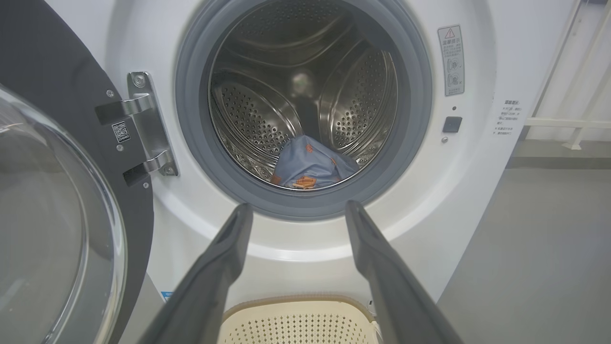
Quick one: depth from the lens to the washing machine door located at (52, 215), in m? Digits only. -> 0.202
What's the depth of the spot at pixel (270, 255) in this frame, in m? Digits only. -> 0.408
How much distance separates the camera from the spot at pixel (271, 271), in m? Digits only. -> 0.421
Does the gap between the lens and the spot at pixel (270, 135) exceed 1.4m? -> Nope
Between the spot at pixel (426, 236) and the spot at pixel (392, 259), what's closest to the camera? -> spot at pixel (392, 259)
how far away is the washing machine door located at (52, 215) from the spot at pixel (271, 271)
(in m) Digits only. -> 0.313
